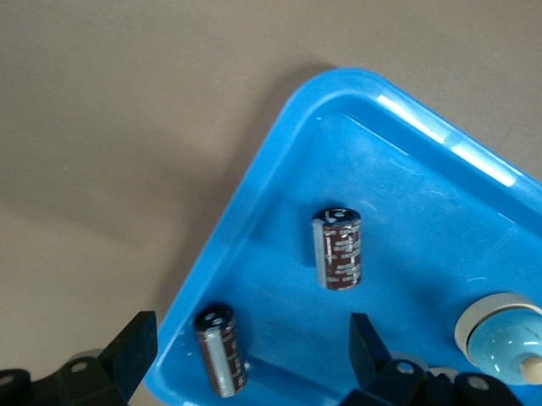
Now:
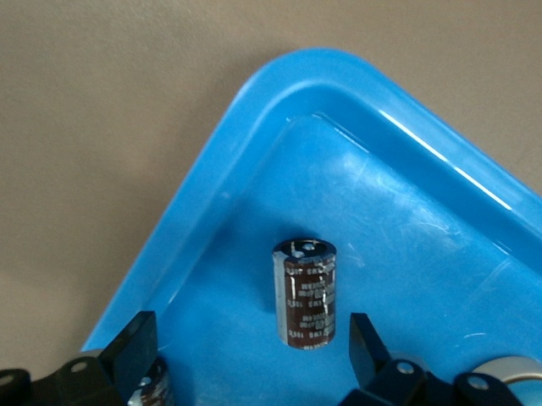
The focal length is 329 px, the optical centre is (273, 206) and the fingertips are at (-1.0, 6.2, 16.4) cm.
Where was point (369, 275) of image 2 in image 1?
[386, 233]
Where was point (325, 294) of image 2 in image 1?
[353, 249]
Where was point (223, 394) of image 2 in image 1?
[276, 331]
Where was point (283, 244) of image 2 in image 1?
[319, 212]
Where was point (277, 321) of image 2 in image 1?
[317, 271]
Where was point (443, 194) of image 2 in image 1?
[443, 169]
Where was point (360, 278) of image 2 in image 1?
[379, 235]
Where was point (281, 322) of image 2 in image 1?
[321, 271]
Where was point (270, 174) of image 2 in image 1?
[307, 160]
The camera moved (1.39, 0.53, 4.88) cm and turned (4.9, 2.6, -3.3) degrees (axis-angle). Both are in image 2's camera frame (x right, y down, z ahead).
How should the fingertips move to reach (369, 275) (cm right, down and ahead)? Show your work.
Match in image 1: (386, 233)
Lens distortion: small
Corrected for the turn = (386, 233) rotated by (-4.9, -2.6, 3.3) degrees = (368, 267)
Disparity in y = 267 - 275 = -8 px, too small to triangulate
Depth ≈ 17.4 cm
Right of the camera = (x - centre x) * depth / focal length = (369 - 273) * 17.4 / 329 = 5.1 cm
Down from the camera = (y - centre y) * depth / focal length = (275 - 206) * 17.4 / 329 = 3.6 cm
Offset = (right, down, depth) - fingertips = (5.1, 3.6, 17.4) - (-1.0, 6.2, 16.4) = (6.1, -2.6, 1.0) cm
Would the fingertips close on that exact spot? no
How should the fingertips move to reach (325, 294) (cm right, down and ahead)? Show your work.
Match in image 1: (353, 249)
Lens distortion: small, but there's too little parallax to triangulate reliably
Depth ≈ 14.6 cm
Right of the camera = (x - centre x) * depth / focal length = (325 - 273) * 14.6 / 329 = 2.3 cm
Down from the camera = (y - centre y) * depth / focal length = (294 - 206) * 14.6 / 329 = 3.9 cm
Offset = (right, down, depth) - fingertips = (2.3, 3.9, 14.6) - (-1.0, 6.2, 16.4) = (3.3, -2.3, -1.8) cm
Would the fingertips close on that exact spot? no
